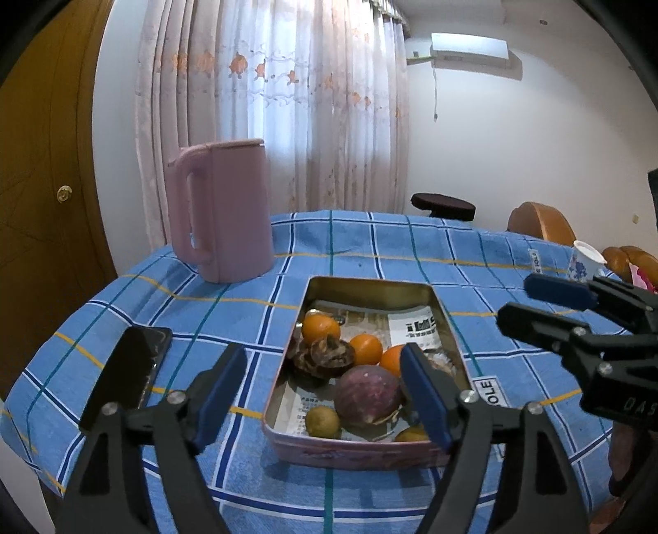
If you measured straight from the point at (225, 197) to the pink jug located at (222, 214) with a ruler, what would you get? [inches] A rough figure will do. Answer in JSON.

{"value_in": 1}

I want to know how far the small brown kiwi-like fruit located at (322, 421) is from the camera. [inches] A rough figure will do. Answer in JSON.

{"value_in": 6}

What's the range from the camera to the purple round fruit located at (367, 395)? [inches] A rough figure will do. Answer in JSON.

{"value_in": 6}

Estimate how far from the lens the point at (225, 197) is. [inches] A rough figure will do. Answer in JSON.

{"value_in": 12}

